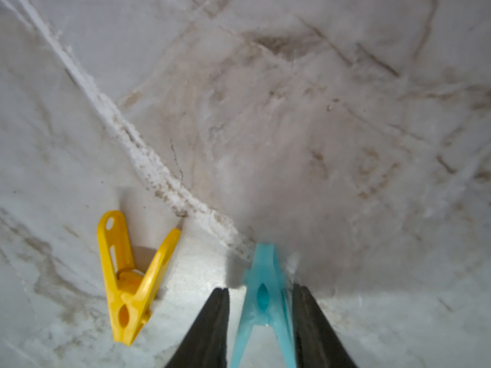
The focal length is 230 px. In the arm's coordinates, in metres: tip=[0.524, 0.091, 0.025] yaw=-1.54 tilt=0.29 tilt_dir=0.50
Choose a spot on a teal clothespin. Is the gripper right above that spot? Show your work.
Teal clothespin: pixel (267, 309)
Going straight down, the gripper lands at: (263, 299)
Offset right in the image ≈ 0.003 m
Offset up in the image ≈ 0.002 m
Image right, in the arm's axes = (cos(yaw), sin(yaw)) = (cos(-1.54), sin(-1.54)) = (0.031, -1.000)
Image up, in the arm's axes = (-sin(yaw), cos(yaw)) = (1.000, 0.031)
Move = offset right × image right + offset up × image up = 0.003 × (0.031, -1.000) + 0.002 × (1.000, 0.031) = (0.002, -0.003) m
Target = tip + move = (0.524, 0.091) + (0.002, -0.003) = (0.526, 0.088) m
Length of the move = √(0.002² + (-0.003)²) = 0.004 m
Lined up (within 0.02 m)? 0.004 < 0.02, so yes
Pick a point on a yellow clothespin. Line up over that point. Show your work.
Yellow clothespin: pixel (130, 289)
Going straight down, the gripper lands at: (263, 299)
Offset right in the image ≈ -0.054 m
Offset up in the image ≈ 0.004 m
Image right, in the arm's axes = (cos(yaw), sin(yaw)) = (cos(-1.54), sin(-1.54)) = (0.031, -1.000)
Image up, in the arm's axes = (-sin(yaw), cos(yaw)) = (1.000, 0.031)
Move = offset right × image right + offset up × image up = -0.054 × (0.031, -1.000) + 0.004 × (1.000, 0.031) = (0.002, 0.054) m
Target = tip + move = (0.524, 0.091) + (0.002, 0.054) = (0.526, 0.145) m
Length of the move = √(0.002² + 0.054²) = 0.054 m
Already lined up (within 0.02 m)? 0.054 ≥ 0.02, so no
